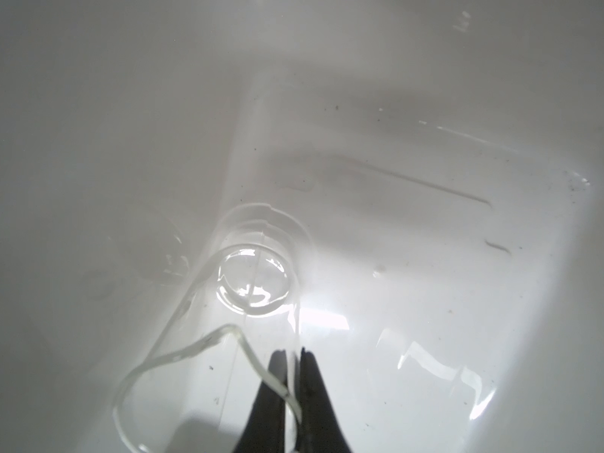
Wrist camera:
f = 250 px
Please tell me whether point [422, 152] or point [483, 318] is farther from the camera.
point [483, 318]

How far is point [509, 245] to point [224, 373]?
18.4 centimeters

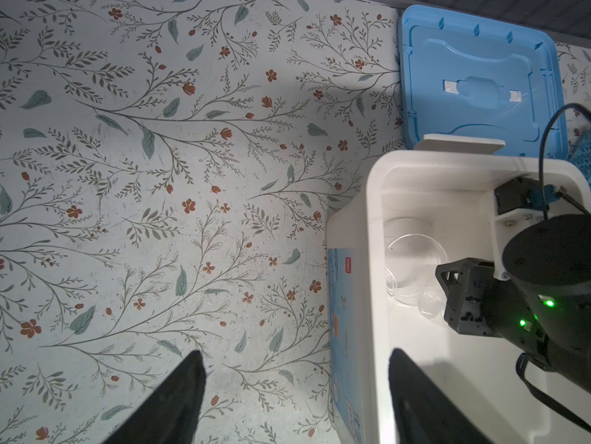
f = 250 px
Please tell me whether point [191, 326] or point [316, 211] is farther from the camera.
point [316, 211]

How far is point [191, 326] to point [140, 128]?
24.5 centimeters

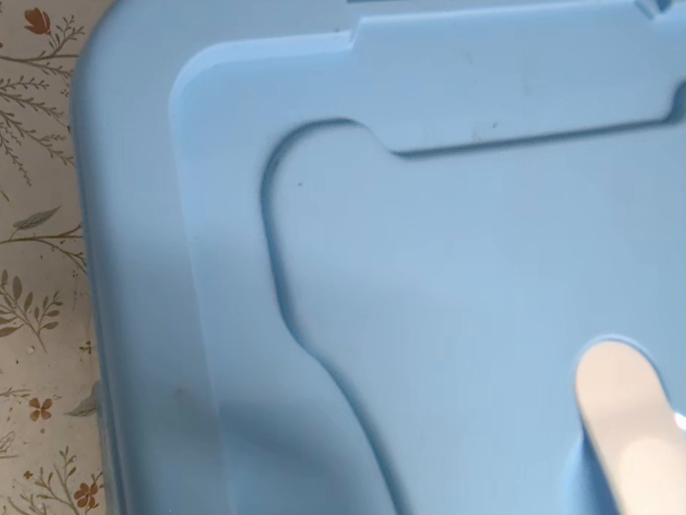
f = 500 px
Please tell me whether point [343, 396] or point [1, 457] is farther from the camera.
point [1, 457]

How far is point [440, 411] to point [343, 396]?
2.4 centimeters

